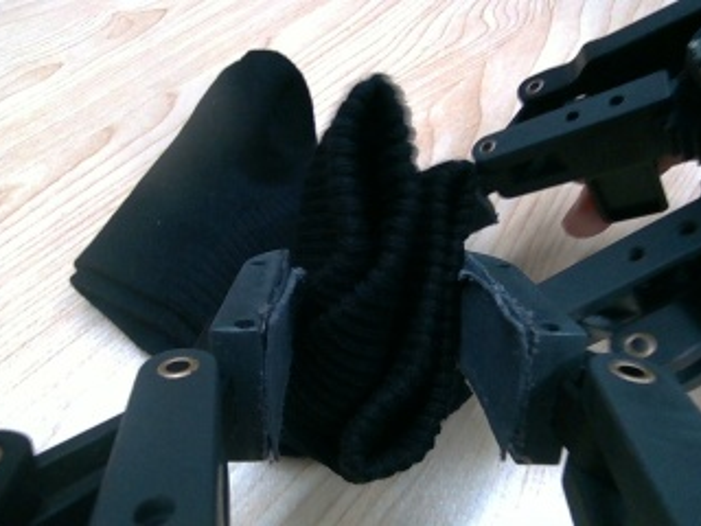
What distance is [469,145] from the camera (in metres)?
0.21

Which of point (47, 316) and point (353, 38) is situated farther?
point (353, 38)

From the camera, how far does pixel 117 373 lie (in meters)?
0.14

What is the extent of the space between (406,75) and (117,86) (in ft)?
0.45

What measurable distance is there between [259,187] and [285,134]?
0.02 m

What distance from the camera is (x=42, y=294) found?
0.15 metres

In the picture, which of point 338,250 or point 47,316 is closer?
point 338,250

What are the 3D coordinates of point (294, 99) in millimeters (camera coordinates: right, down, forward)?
(-19, -56, 163)

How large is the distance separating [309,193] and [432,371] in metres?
0.05

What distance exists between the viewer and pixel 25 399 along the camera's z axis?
0.435 feet

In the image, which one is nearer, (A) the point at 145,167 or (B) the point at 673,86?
(B) the point at 673,86

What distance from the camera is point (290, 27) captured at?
0.837ft

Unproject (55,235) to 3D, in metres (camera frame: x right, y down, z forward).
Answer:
(-0.106, -0.010, 0.166)

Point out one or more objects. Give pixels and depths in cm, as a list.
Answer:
- ribbed cuff (380, 318): 9.5 cm

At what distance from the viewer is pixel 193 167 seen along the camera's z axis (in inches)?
5.88

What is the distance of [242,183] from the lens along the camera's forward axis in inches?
6.03

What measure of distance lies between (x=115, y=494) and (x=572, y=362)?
6.1 centimetres

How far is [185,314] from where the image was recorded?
0.428ft
